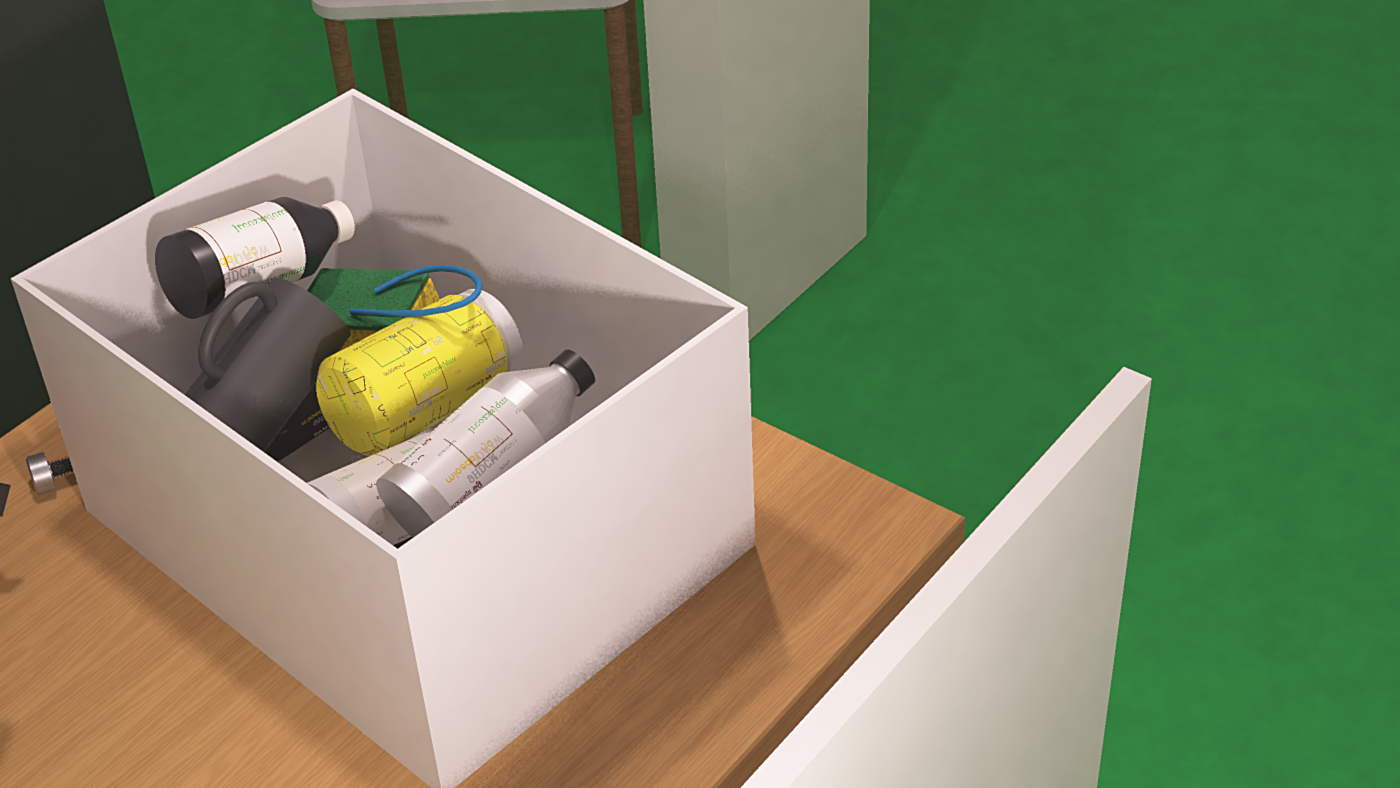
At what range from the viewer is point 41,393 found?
2.018 m

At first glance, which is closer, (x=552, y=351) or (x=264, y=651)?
(x=264, y=651)

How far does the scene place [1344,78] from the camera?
341.9cm

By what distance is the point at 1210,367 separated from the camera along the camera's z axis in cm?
290.5

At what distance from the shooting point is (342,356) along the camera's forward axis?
1420 millimetres

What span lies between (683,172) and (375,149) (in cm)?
122.9

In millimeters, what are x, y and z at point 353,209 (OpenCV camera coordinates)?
(-268, -143, 1637)

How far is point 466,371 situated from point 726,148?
1328mm

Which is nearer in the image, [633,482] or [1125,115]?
[633,482]

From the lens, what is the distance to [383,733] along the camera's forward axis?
137.9 centimetres

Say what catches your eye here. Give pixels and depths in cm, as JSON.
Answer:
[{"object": "bottle", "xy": [483, 440], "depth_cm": 134.9}]

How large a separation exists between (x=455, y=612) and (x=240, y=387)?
0.846 ft

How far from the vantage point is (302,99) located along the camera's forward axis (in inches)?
137.70

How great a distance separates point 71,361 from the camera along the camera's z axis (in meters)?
1.430

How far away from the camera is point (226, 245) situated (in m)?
1.456

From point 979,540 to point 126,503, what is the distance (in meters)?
0.624

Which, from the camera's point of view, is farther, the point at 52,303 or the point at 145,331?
the point at 145,331

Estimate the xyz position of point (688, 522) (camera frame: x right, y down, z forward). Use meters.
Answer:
(-0.008, 0.087, 1.438)
